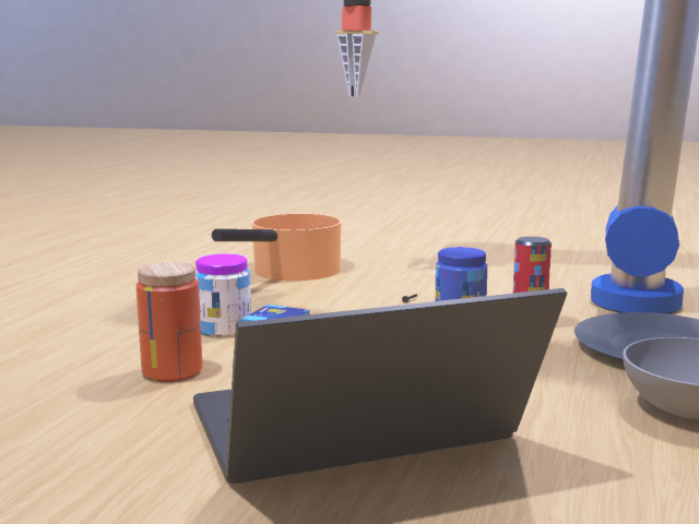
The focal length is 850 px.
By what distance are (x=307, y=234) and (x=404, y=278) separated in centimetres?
19.8

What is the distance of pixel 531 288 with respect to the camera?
124.7cm

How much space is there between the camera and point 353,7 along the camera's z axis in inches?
55.52

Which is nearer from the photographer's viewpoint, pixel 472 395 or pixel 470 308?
pixel 470 308

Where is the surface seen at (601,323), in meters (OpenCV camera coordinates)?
(0.372, 0.091, 1.250)

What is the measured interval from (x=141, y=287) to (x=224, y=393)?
0.172 m

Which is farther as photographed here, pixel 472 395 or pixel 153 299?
pixel 153 299

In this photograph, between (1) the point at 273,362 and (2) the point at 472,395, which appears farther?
(2) the point at 472,395

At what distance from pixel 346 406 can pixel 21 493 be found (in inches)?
12.49

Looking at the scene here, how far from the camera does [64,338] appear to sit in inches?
48.64

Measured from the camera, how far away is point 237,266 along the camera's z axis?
4.015ft

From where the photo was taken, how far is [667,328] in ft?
4.088

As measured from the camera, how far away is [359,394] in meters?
0.790

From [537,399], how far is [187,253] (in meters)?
0.963

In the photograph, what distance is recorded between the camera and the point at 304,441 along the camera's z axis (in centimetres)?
80.7

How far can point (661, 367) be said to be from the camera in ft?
3.414

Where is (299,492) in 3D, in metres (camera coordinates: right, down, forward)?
(-0.047, 0.217, 0.796)

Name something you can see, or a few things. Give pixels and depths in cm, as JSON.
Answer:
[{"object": "jar", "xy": [461, 273], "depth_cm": 125.8}, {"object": "pot", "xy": [291, 246], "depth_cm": 153.3}, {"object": "laptop", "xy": [377, 382], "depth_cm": 78.7}]
